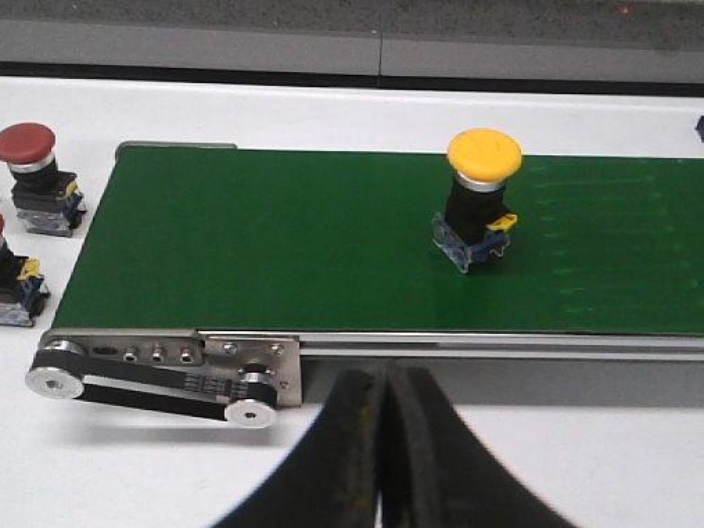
Edge to edge, the yellow cap near (485, 155) spans 37 mm.
Measured from the camera, the yellow cap near (485, 155) is 342 mm away.
The z-distance from the camera to the red button near (24, 143) is 435 mm.
